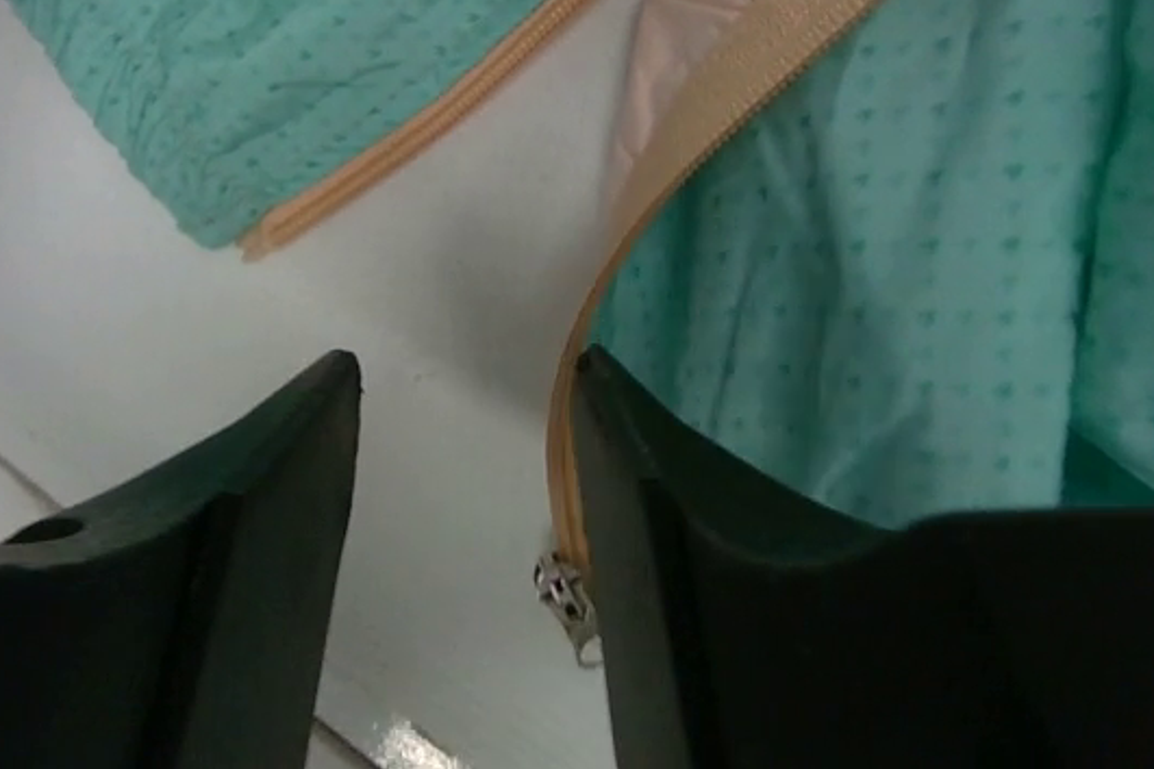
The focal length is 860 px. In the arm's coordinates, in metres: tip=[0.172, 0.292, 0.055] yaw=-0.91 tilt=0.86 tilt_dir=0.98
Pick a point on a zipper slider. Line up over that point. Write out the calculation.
Zipper slider: at (561, 589)
Where the gripper would land: (524, 339)
Gap right in the image ~ 0.007 m
Gap up in the image ~ -0.054 m
Image right, in the arm's axes = (cos(yaw), sin(yaw)) = (cos(-0.91), sin(-0.91)) = (0.614, -0.790)
Image up, in the arm's axes = (-sin(yaw), cos(yaw)) = (0.790, 0.614)
Move = gap right * image right + gap up * image up = 0.007 * (0.614, -0.790) + (-0.054) * (0.790, 0.614) = (-0.038, -0.039) m
Goal = tip + move = (0.172, 0.292) + (-0.038, -0.039) = (0.134, 0.253) m
Distance to move = sqrt((-0.038)**2 + (-0.039)**2) = 0.054 m
Already lined up (within 0.02 m)? 0.054 >= 0.02, so no
